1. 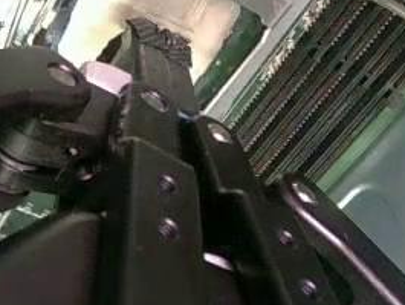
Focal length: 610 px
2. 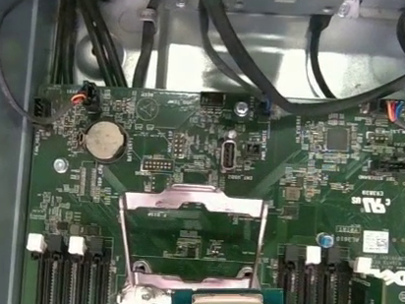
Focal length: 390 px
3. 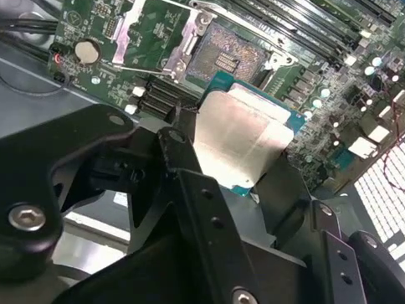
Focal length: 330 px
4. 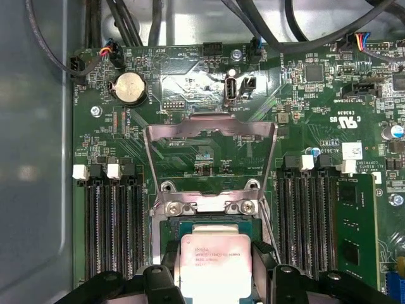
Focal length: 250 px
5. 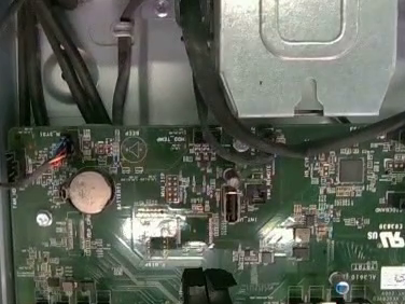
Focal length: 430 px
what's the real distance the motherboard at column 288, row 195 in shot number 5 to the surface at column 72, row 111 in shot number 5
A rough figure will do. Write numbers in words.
eleven centimetres
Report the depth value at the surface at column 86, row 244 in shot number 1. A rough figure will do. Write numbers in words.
eight centimetres
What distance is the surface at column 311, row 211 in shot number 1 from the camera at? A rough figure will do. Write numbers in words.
twelve centimetres
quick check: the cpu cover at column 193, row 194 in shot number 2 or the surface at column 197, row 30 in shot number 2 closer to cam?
the cpu cover at column 193, row 194 in shot number 2
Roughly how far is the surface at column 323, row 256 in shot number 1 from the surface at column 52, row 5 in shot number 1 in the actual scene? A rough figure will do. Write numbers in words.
ten centimetres
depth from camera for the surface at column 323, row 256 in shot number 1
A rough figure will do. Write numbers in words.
eleven centimetres
